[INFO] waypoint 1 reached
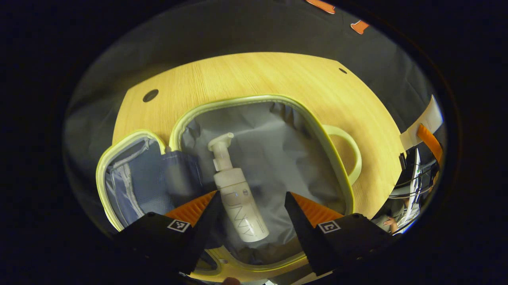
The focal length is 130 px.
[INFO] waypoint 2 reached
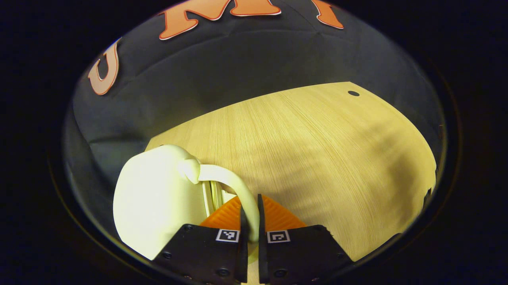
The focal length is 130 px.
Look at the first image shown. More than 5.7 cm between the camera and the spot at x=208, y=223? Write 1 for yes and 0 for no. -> 1
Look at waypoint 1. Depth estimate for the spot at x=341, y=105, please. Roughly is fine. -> The range from the camera to the spot at x=341, y=105 is 31 cm.
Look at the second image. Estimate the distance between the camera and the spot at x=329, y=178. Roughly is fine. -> The spot at x=329, y=178 has a depth from the camera of 21 cm.
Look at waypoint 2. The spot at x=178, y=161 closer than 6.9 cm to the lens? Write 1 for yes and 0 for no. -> 0
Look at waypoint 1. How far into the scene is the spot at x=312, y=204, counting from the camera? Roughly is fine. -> Along the camera's viewing axis, the spot at x=312, y=204 is 11 cm out.
